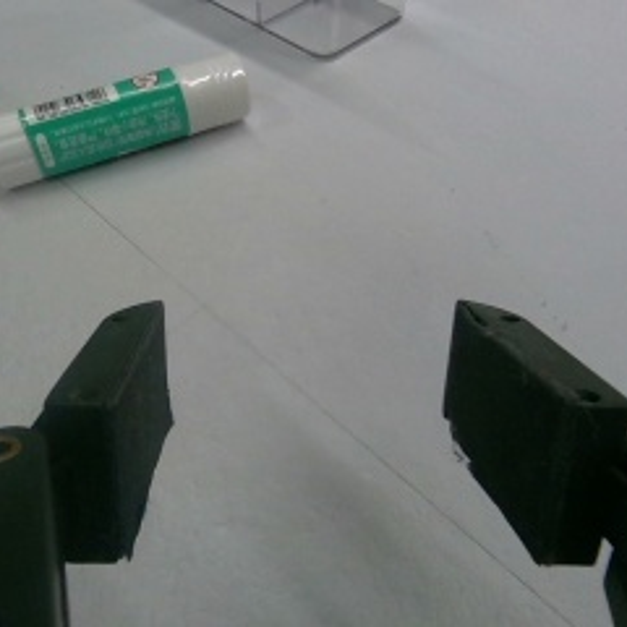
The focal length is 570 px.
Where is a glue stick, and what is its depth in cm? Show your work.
Pixel: (155, 108)
Edge pixels: (107, 84), (126, 152)
Size in the image = sqrt((126 - 107)**2 + (152 - 84)**2) = 71 px
Real size ~ 2.4 cm
Depth = focal length * real size / size in the image = 570 * 2.4 / 71 = 19.3 cm
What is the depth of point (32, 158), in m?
0.20
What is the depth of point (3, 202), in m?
0.21
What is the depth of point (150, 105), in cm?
20.3
